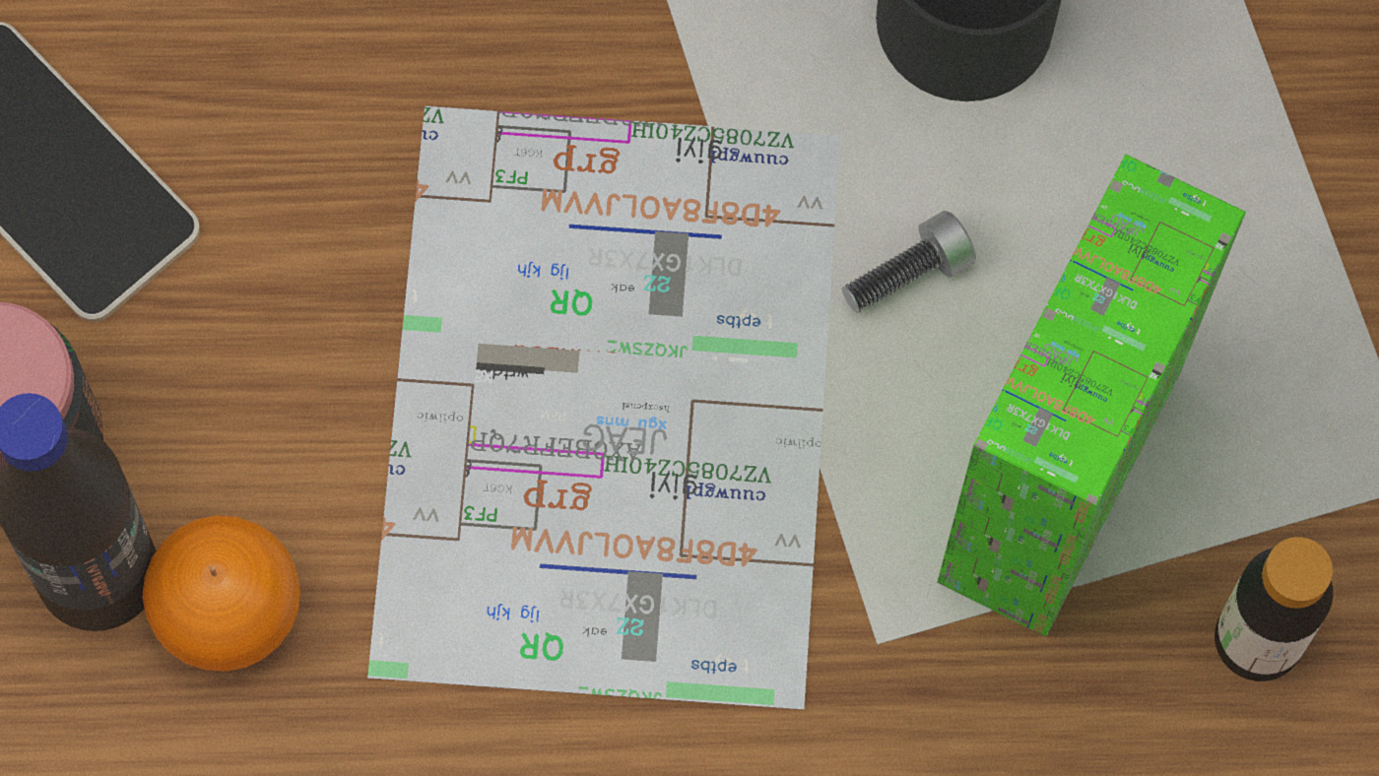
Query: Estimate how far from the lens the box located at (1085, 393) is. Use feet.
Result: 5.6
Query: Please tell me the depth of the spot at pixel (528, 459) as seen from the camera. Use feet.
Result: 6.3
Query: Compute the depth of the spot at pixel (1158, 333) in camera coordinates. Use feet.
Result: 5.6
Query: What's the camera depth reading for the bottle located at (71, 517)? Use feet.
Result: 5.8
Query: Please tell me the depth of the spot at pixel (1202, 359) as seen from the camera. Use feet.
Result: 6.4
